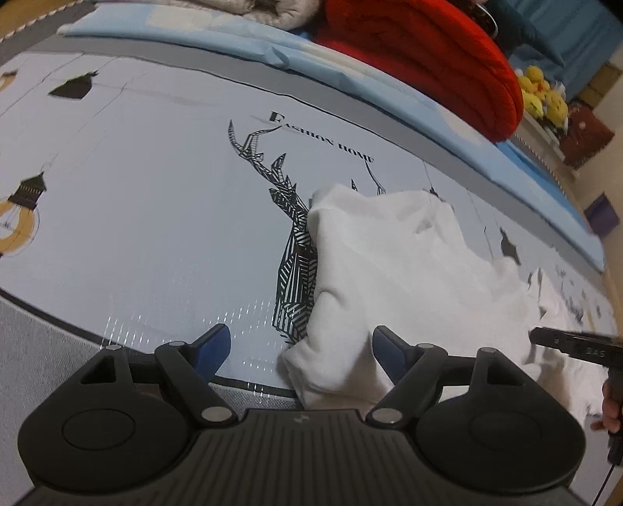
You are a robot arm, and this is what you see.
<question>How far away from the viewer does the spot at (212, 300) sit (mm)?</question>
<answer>168 mm</answer>
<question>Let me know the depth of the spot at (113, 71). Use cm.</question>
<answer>24.3 cm</answer>
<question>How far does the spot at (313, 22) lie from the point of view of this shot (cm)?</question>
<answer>48.3 cm</answer>
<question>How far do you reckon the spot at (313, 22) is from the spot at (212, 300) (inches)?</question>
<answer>25.0 in</answer>
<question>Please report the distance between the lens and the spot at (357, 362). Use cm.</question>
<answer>15.6 cm</answer>
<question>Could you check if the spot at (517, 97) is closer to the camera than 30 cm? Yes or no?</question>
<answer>no</answer>
